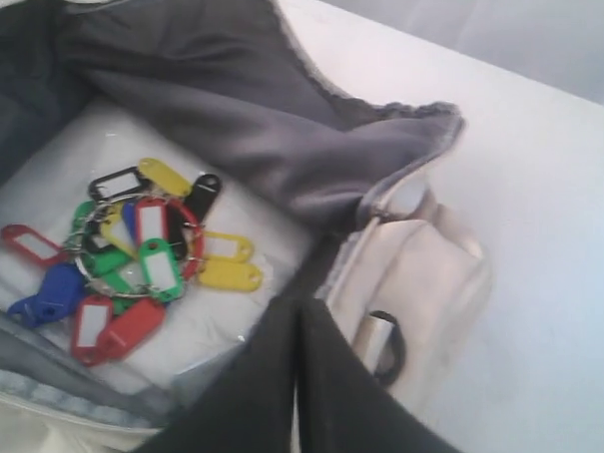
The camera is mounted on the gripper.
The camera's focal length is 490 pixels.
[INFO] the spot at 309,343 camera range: 0.094m.
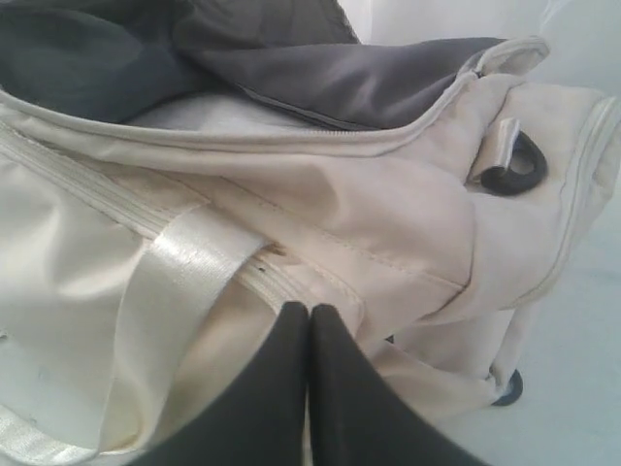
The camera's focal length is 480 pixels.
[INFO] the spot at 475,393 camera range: 0.259m.
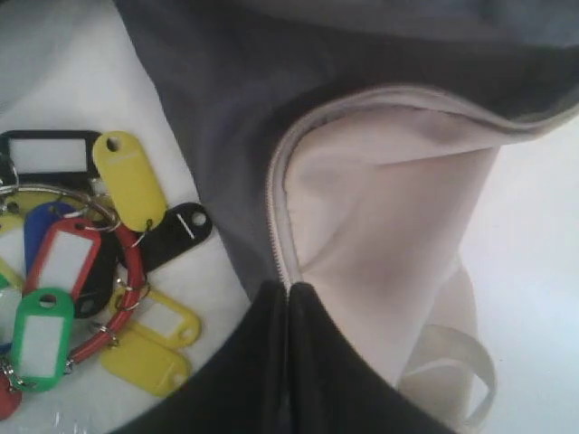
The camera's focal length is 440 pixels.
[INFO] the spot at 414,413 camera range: 0.065m.
